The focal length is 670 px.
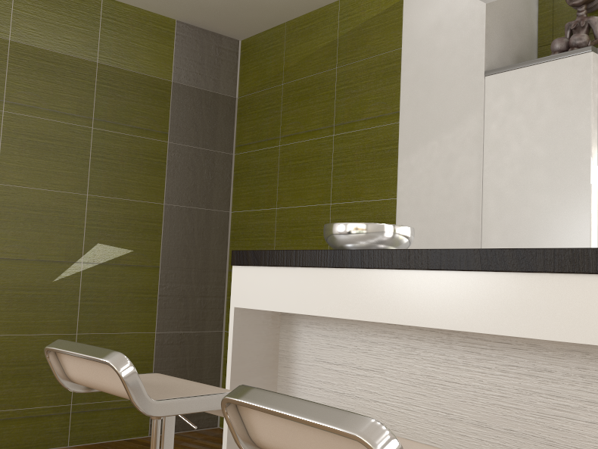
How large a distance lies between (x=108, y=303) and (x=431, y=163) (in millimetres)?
2151

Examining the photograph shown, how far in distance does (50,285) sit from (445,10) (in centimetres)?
269

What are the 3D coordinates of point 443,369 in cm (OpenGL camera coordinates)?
(40, -40, -186)

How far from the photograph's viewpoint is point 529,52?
3.49 metres

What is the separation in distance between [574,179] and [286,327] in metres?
1.40

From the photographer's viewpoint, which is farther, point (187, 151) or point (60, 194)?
point (187, 151)

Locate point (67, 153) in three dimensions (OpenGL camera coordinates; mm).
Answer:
(-1383, 426, -4037)

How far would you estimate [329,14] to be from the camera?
13.6 ft

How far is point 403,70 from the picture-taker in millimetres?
3628

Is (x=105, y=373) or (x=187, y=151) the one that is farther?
(x=187, y=151)

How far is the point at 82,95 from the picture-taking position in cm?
411

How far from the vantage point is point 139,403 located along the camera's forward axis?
5.14 feet

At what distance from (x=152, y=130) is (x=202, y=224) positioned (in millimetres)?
716

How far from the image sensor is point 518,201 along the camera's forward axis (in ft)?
9.91

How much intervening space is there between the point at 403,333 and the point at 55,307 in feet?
8.65

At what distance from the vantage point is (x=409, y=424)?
1.94m

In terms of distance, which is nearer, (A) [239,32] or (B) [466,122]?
(B) [466,122]

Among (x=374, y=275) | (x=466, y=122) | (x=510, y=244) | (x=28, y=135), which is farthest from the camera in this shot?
(x=28, y=135)

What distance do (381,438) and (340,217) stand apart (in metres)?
3.02

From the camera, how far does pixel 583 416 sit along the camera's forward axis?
155 centimetres

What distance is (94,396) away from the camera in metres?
4.10

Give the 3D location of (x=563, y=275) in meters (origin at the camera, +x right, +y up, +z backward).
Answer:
(0.56, -0.11, -1.40)

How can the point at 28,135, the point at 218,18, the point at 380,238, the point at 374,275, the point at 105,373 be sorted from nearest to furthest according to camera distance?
the point at 105,373 < the point at 374,275 < the point at 380,238 < the point at 28,135 < the point at 218,18
